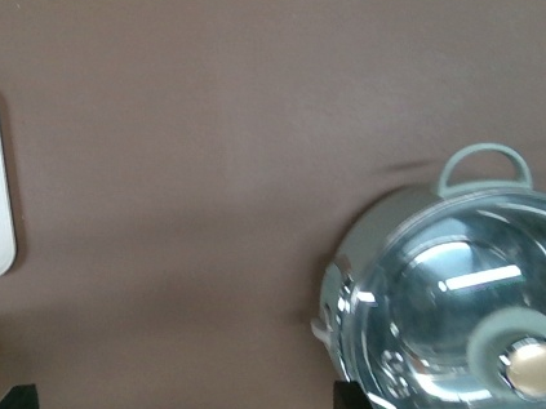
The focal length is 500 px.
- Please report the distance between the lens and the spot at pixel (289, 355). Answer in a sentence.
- The estimated depth of the spot at pixel (289, 355) from the camera is 21.6 inches.
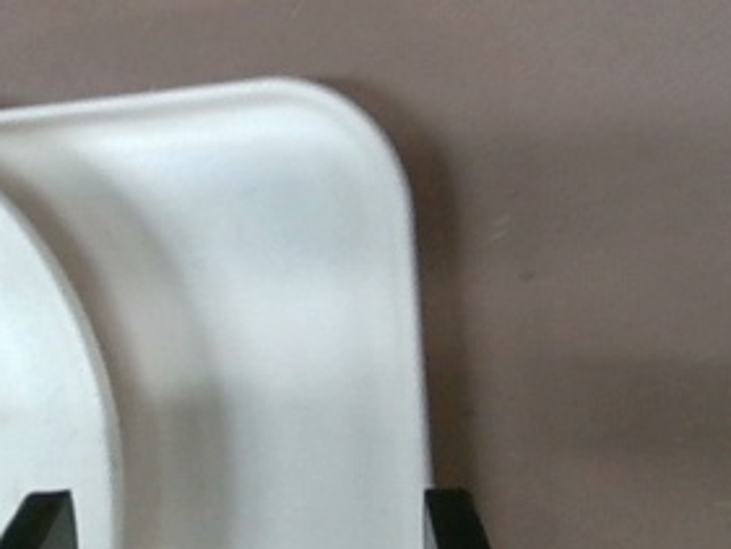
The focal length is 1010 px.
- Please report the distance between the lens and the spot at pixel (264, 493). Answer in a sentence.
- The estimated depth of the spot at pixel (264, 493) from the camera is 10.5 inches.
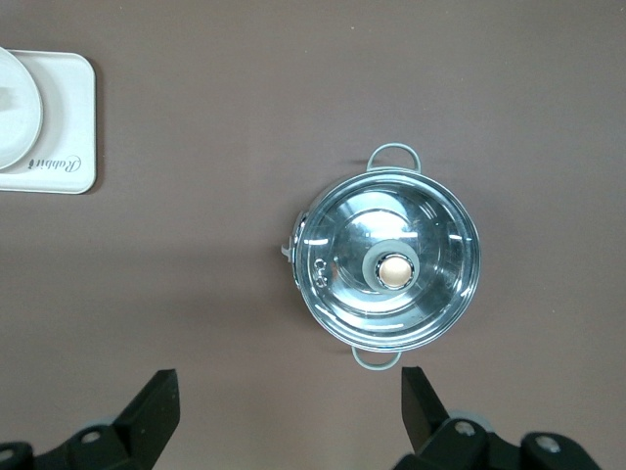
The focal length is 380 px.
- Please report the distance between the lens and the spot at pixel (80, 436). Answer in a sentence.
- The estimated depth of the spot at pixel (80, 436) from the camera is 4.0 inches.
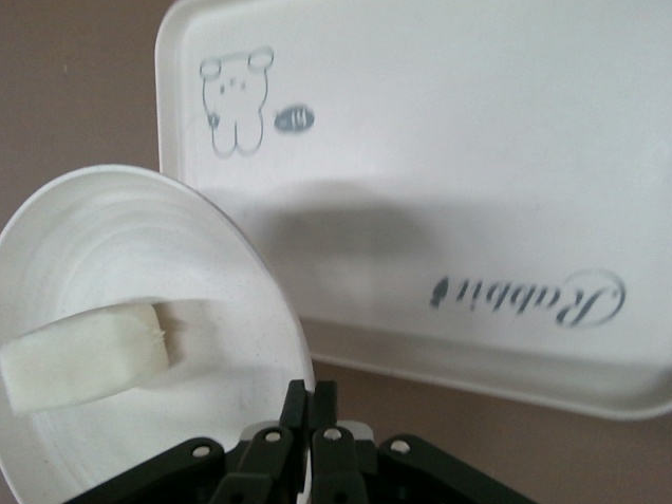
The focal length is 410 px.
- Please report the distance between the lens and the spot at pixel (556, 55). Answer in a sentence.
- The estimated depth of the spot at pixel (556, 55) from the camera is 7.1 inches.
